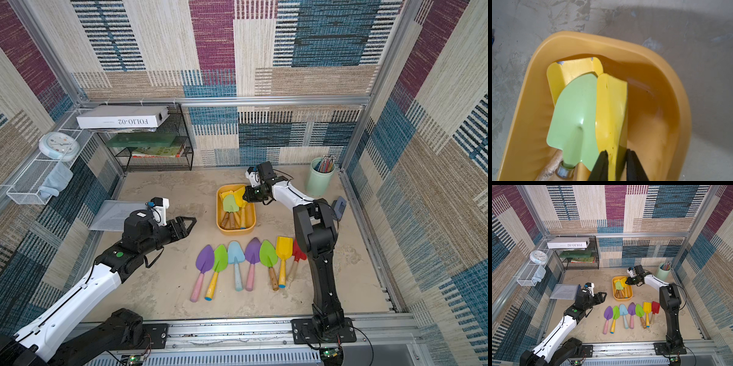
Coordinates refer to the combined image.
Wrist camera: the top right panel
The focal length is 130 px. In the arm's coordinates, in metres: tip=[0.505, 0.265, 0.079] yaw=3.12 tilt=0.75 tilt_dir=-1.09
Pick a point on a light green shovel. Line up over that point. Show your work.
Light green shovel: pixel (574, 115)
Going straight down, the gripper lands at: (617, 159)
Error right in the picture: about -0.065 m
Error up in the picture: about 0.028 m
Picture right, in the arm's axes = (cos(yaw), sin(yaw)) = (cos(3.12), sin(3.12)) = (-1.000, 0.022)
Picture up, in the arm's axes = (-sin(yaw), cos(yaw)) = (-0.022, -1.000)
Move = error right * picture right + error up * picture up = -0.065 * (-1.000, 0.022) + 0.028 * (-0.022, -1.000) = (0.064, -0.029) m
New position = tip + move = (0.505, 0.265) + (0.064, -0.029) = (0.569, 0.236) m
Length of the move = sqrt(0.064^2 + (-0.029)^2) = 0.070 m
Lined up before moving (within 0.02 m)? 0.070 >= 0.02, so no
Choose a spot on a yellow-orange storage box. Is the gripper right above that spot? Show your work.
Yellow-orange storage box: pixel (614, 42)
Going straight down, the gripper lands at: (617, 159)
Error right in the picture: about 0.001 m
Error up in the picture: about 0.081 m
Picture right, in the arm's axes = (cos(yaw), sin(yaw)) = (cos(3.12), sin(3.12)) = (-1.000, 0.022)
Picture up, in the arm's axes = (-sin(yaw), cos(yaw)) = (-0.022, -1.000)
Move = error right * picture right + error up * picture up = 0.001 * (-1.000, 0.022) + 0.081 * (-0.022, -1.000) = (-0.003, -0.081) m
New position = tip + move = (0.505, 0.265) + (-0.003, -0.081) = (0.502, 0.184) m
Length of the move = sqrt((-0.003)^2 + (-0.081)^2) = 0.081 m
Lined up (within 0.02 m)? 0.081 >= 0.02, so no
